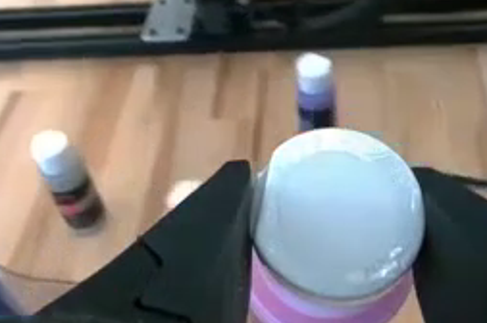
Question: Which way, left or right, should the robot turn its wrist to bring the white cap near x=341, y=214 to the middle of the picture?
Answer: Right.

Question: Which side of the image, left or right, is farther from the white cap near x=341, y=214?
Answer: Left.

